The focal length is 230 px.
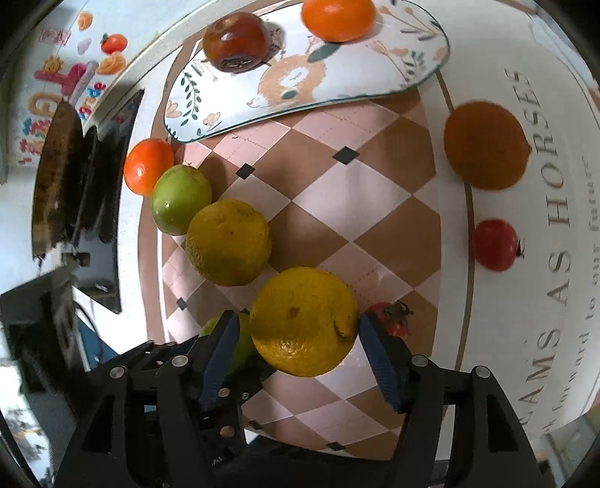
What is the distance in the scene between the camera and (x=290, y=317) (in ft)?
0.343

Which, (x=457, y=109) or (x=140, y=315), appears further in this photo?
(x=140, y=315)

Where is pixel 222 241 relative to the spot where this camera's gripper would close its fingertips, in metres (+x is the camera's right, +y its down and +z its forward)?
(-0.046, -0.044, 0.002)

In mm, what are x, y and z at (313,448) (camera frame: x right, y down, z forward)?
(14, 185, 165)

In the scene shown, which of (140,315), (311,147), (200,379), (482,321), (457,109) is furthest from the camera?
(140,315)

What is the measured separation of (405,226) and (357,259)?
0.126ft

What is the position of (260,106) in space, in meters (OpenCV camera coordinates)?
(-0.032, -0.123, 0.163)

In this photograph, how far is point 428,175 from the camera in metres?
0.129

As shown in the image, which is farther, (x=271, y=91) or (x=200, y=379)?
(x=271, y=91)

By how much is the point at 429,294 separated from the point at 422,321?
0.019 meters

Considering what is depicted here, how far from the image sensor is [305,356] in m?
0.102

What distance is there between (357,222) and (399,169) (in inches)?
1.86

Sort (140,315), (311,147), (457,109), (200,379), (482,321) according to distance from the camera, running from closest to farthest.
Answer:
(200,379) < (457,109) < (482,321) < (311,147) < (140,315)

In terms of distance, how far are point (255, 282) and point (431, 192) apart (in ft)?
0.472

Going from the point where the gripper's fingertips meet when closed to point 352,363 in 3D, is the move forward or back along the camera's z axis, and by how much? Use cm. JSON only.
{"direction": "forward", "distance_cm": 2.2}

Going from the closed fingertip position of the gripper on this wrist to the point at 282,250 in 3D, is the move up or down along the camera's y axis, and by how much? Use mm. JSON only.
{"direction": "up", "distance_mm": 40}

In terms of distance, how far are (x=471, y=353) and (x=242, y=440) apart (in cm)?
15.3

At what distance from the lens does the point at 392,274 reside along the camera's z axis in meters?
0.141

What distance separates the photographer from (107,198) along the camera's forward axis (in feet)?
0.967

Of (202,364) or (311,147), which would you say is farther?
(311,147)

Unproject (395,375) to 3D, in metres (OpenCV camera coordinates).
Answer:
(0.032, 0.040, 0.065)

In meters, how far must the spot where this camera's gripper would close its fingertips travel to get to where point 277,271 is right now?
0.052

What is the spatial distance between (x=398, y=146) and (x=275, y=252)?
0.385ft

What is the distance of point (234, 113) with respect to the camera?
17.5 cm

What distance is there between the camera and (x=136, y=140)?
0.266m

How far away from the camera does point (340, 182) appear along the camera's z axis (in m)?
0.152

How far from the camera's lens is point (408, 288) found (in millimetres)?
137
